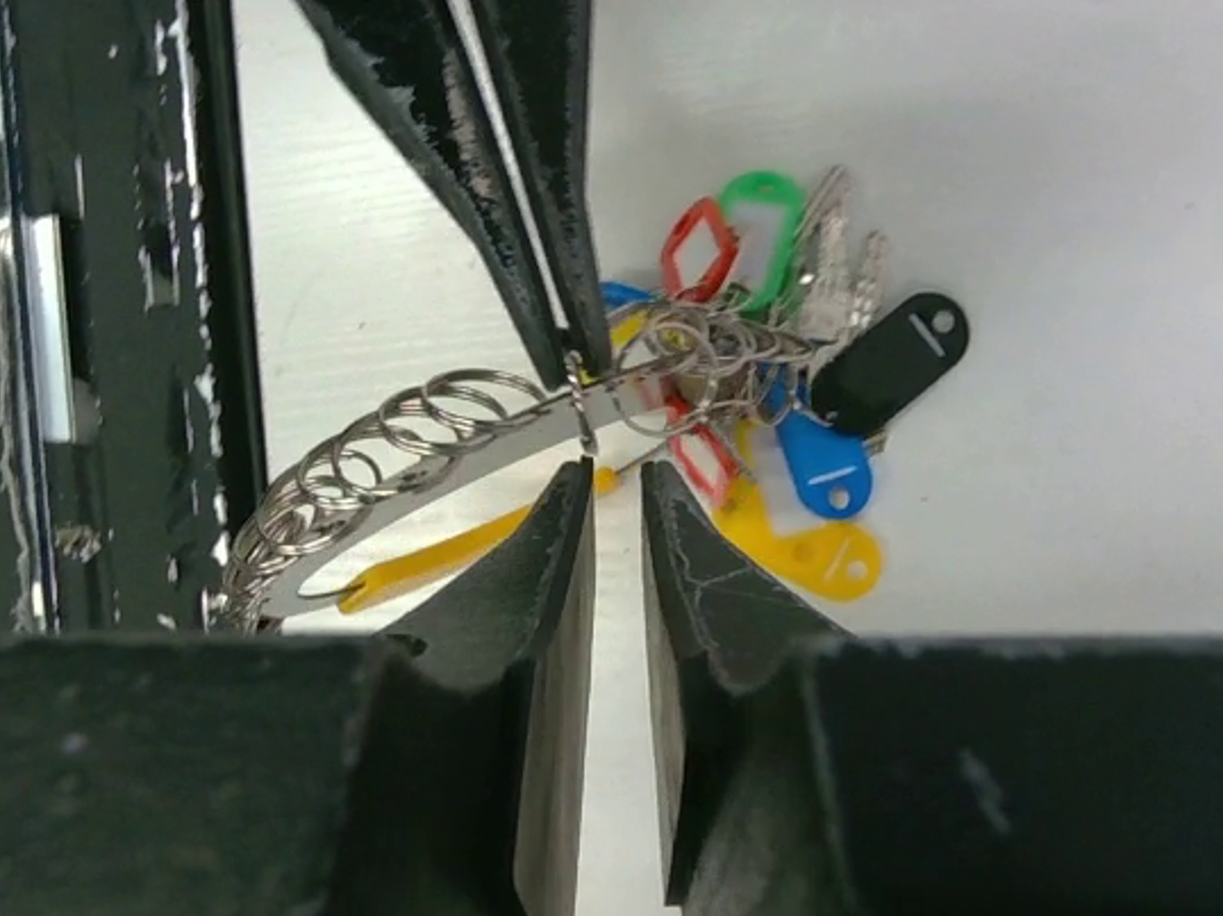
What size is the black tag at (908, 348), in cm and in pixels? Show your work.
True span ≈ 4.6 cm
Edges: (828, 419), (958, 305)
Apparent span = √((958 − 828)² + (419 − 305)²) = 173 px
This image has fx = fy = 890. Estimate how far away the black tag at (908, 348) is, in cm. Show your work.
Depth = focal length × true span / apparent span = 890 × 4.6 / 173 = 23.7 cm
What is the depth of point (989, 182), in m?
0.238
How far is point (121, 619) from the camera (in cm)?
26.8
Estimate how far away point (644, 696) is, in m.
0.250
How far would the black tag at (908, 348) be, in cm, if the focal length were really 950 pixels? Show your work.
Depth = focal length × true span / apparent span = 950 × 4.6 / 173 = 25.3 cm
